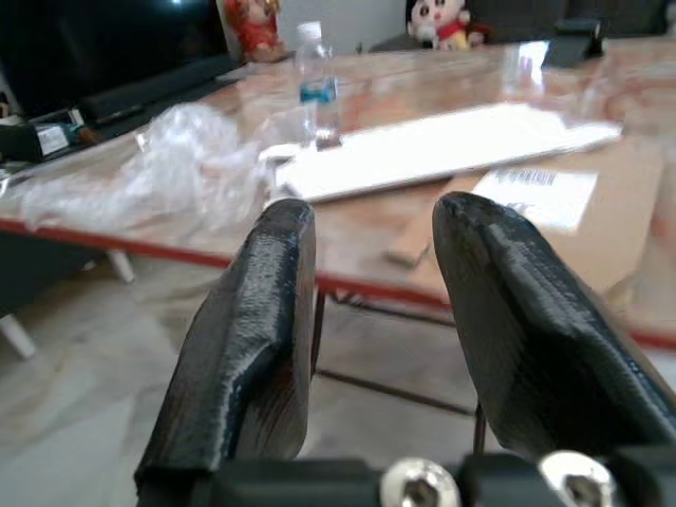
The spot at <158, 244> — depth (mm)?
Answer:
350
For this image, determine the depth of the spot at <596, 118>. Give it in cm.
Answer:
46.4
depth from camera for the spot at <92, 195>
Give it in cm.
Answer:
43.9
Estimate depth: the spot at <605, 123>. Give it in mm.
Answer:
452
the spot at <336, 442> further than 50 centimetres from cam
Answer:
yep
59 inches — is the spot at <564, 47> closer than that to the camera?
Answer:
yep
